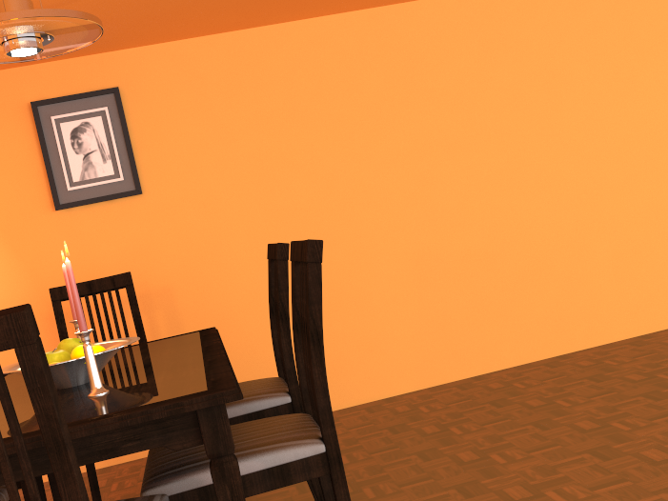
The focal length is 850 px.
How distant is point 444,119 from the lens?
12.6 ft

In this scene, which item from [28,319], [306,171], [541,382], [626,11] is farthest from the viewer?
[626,11]

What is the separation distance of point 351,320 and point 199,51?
1335 mm

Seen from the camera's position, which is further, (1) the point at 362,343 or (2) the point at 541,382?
(1) the point at 362,343

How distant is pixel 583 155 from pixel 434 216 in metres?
0.78

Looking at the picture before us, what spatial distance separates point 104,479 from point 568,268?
7.42 feet

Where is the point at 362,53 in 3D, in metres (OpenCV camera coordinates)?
(0.13, -0.87, 3.78)

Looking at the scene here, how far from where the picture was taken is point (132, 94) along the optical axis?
142 inches

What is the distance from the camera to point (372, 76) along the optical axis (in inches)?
149

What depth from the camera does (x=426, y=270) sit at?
3824 mm

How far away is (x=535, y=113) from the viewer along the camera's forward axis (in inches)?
154

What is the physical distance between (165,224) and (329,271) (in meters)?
0.74

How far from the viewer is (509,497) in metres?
2.25

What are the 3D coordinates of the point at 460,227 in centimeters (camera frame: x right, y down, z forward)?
(58, -11, 385)

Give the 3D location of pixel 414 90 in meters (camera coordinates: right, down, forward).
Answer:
(0.36, -0.71, 3.82)

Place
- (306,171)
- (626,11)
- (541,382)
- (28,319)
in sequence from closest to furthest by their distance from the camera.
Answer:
(28,319) → (541,382) → (306,171) → (626,11)

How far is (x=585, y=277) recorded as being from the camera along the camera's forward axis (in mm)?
3955

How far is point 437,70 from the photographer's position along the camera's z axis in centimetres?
383

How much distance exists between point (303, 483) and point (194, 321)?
111 centimetres

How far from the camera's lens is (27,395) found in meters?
1.95

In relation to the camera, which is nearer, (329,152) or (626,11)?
(329,152)

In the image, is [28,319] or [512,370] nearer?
[28,319]

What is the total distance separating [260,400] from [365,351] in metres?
1.58
